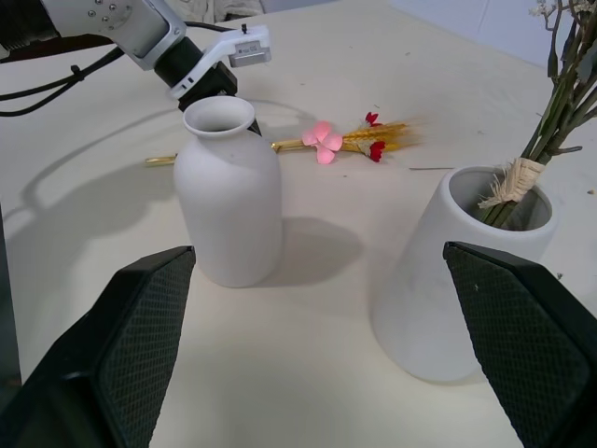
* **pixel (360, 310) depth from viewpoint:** 287 millimetres
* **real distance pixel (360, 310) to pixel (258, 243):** 96 millimetres
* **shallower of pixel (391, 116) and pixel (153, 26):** Pixel (153, 26)
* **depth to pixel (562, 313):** 63 millimetres
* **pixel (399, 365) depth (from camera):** 254 millimetres
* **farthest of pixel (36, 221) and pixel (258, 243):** Pixel (36, 221)
